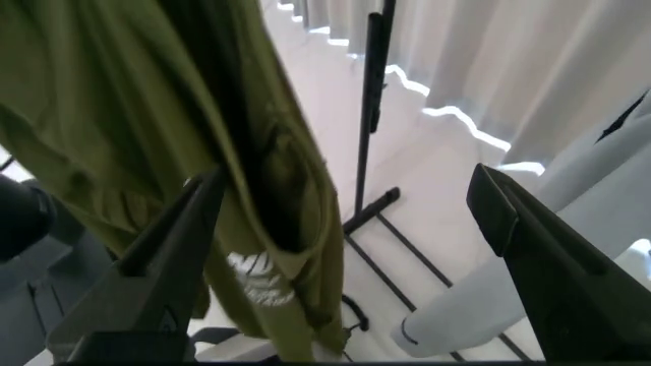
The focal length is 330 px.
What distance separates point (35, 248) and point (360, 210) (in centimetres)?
87.0

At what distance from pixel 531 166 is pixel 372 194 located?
2.083 feet

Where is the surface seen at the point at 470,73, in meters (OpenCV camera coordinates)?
(0.597, -0.435, 1.328)

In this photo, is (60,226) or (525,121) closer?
(60,226)

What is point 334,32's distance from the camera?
5.803 ft

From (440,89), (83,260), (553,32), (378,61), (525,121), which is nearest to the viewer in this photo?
(83,260)

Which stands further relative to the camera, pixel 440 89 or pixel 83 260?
pixel 440 89

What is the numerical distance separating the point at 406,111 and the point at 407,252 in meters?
0.68

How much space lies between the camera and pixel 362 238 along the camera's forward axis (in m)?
1.14

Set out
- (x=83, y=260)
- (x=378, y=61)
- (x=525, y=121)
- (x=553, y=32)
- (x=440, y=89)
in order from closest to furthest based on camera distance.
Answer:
(x=83, y=260) < (x=378, y=61) < (x=553, y=32) < (x=525, y=121) < (x=440, y=89)

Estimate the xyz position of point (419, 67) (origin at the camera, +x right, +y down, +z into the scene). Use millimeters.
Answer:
(440, -520, 1503)

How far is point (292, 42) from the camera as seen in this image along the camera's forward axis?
71.22 inches

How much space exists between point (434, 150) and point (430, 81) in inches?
13.67

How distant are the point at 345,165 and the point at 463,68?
0.62 m

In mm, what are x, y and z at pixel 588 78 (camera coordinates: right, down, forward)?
(790, -303, 965)

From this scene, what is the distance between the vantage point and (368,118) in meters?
0.76

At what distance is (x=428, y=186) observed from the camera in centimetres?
125.4

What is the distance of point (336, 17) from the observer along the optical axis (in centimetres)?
169.1

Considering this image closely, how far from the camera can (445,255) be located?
3.589 feet

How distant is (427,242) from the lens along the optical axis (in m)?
1.12

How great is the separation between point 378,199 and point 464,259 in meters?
0.35

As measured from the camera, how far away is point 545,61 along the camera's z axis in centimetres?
104.7

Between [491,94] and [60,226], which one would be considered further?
[491,94]
